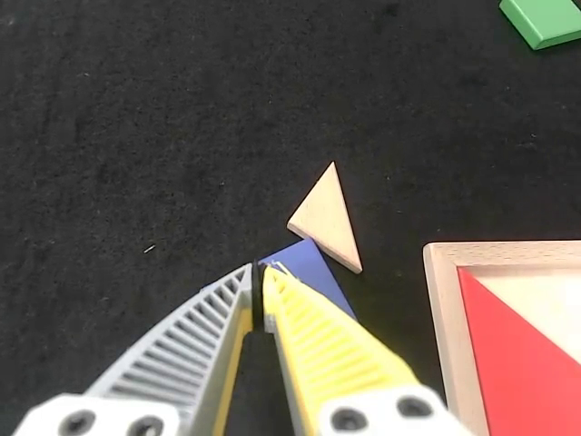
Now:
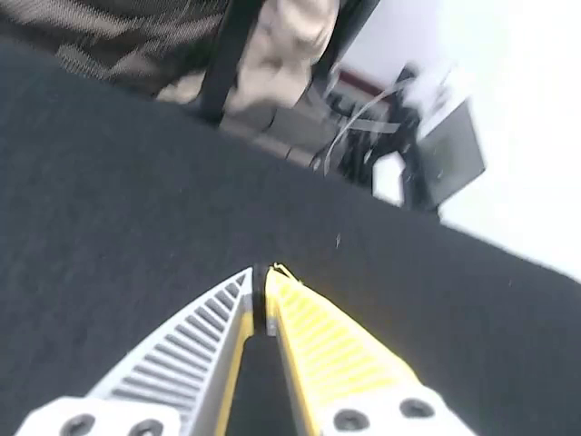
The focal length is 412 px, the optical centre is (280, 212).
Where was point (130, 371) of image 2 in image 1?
on the gripper
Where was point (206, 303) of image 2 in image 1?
on the gripper
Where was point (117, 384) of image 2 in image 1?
on the gripper
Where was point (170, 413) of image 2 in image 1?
on the gripper
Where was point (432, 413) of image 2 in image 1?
on the gripper
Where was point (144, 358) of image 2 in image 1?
on the gripper
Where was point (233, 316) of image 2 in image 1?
on the gripper
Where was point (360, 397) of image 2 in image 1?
on the gripper
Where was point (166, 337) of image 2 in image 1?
on the gripper
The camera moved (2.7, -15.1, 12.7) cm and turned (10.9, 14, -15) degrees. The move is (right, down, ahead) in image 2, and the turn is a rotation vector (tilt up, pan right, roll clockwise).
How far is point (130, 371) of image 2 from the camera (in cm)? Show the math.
Match in image 1: it moves with the camera, so can't triangulate
Depth ≈ 8.6 cm
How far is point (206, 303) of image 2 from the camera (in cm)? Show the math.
Match in image 1: it moves with the camera, so can't triangulate
Depth ≈ 10.9 cm
